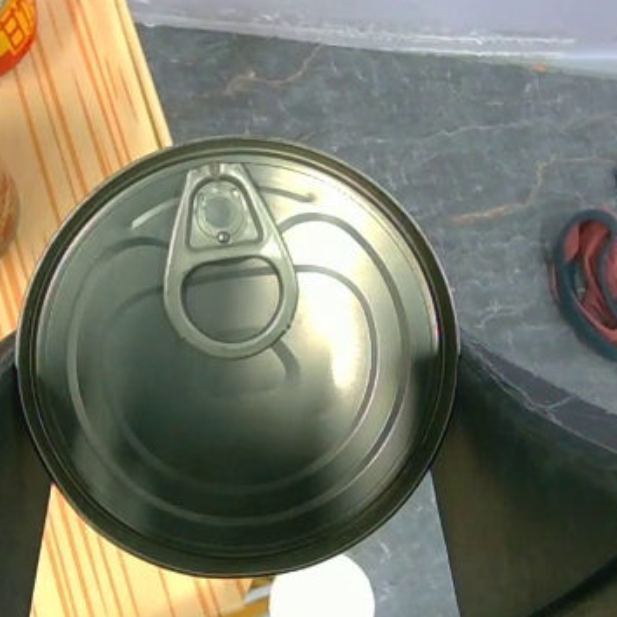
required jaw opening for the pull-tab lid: 7.4 centimetres
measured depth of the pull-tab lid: 11.5 centimetres
